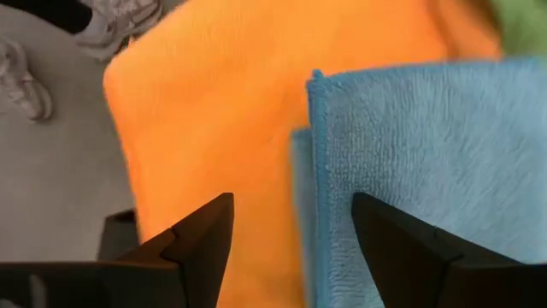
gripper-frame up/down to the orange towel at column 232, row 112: Up 2.8 centimeters.
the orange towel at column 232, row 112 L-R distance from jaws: Left 3.0 centimeters.
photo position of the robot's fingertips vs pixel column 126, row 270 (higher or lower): Higher.
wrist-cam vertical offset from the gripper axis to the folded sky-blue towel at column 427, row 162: Up 1.5 centimeters.
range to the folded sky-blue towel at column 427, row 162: 10.8 centimeters.
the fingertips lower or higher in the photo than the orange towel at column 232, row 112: Lower.
